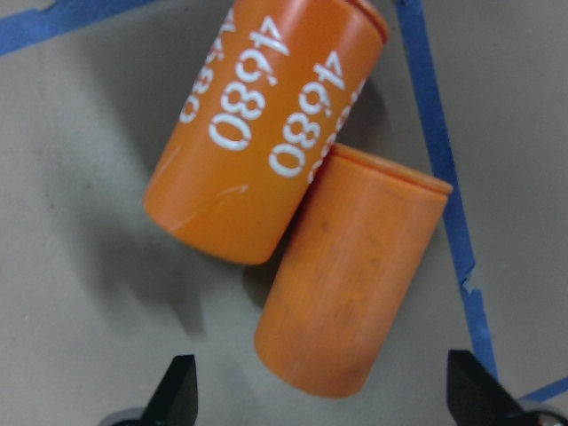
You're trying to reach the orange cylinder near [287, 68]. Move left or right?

Left, that's it.

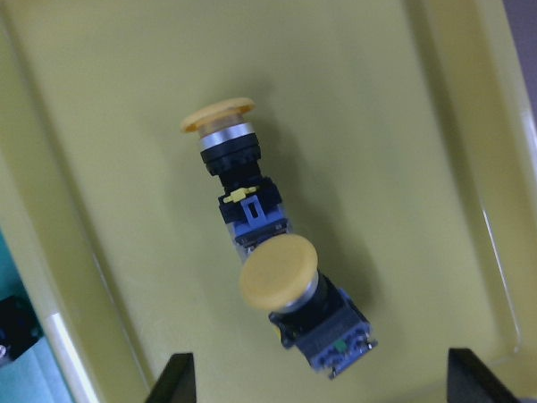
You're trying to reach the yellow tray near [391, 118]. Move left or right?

Right, that's it.

